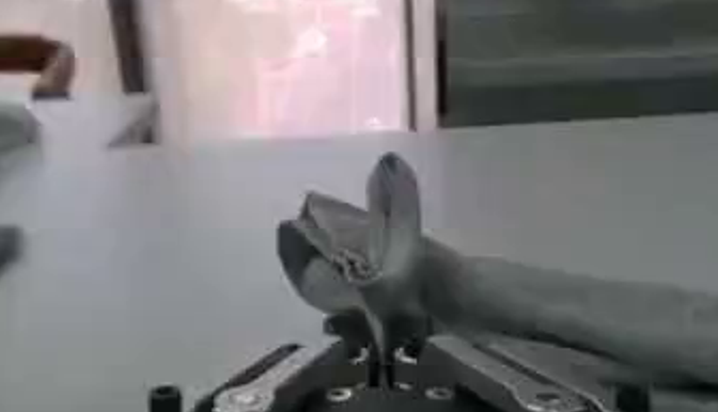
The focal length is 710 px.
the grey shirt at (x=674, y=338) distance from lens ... 30cm
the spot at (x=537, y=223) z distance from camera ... 44cm
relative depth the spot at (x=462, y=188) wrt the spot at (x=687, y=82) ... -98cm
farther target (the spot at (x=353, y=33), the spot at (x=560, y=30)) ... the spot at (x=353, y=33)
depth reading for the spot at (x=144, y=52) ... 173cm
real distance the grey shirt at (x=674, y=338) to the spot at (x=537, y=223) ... 15cm
